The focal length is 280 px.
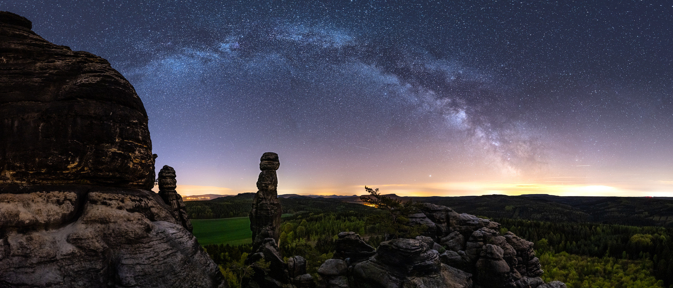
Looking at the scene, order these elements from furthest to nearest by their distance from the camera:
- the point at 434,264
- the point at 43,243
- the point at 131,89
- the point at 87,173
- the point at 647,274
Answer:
the point at 647,274 > the point at 434,264 > the point at 131,89 > the point at 87,173 > the point at 43,243

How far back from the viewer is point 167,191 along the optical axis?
961 inches

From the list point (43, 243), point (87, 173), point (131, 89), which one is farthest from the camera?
point (131, 89)

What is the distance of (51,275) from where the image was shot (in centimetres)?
869

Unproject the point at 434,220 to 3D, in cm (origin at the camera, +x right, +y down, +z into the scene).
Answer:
(1253, 975, 3557)

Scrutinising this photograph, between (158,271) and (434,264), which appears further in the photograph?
(434,264)

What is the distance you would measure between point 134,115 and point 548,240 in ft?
290

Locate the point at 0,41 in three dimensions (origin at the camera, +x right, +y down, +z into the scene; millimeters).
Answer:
(-13549, -4132, 11841)

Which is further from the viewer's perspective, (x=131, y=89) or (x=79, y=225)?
(x=131, y=89)

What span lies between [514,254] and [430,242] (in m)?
8.31

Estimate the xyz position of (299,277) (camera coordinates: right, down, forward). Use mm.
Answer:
(-2974, 10811, 22881)

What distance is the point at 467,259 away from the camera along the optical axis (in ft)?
87.7

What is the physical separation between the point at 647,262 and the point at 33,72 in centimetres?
8458

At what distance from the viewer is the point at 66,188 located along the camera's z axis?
10619 millimetres

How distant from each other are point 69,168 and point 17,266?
141 inches

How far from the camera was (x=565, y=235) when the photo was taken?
73.1 m

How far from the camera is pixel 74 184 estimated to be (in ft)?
36.1

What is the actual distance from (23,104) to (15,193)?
3425 millimetres

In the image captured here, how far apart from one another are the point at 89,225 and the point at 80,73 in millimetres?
6740

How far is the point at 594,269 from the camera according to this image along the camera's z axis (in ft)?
160

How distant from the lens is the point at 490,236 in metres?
29.0

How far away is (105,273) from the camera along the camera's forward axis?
960cm

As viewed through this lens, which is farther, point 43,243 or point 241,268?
point 241,268
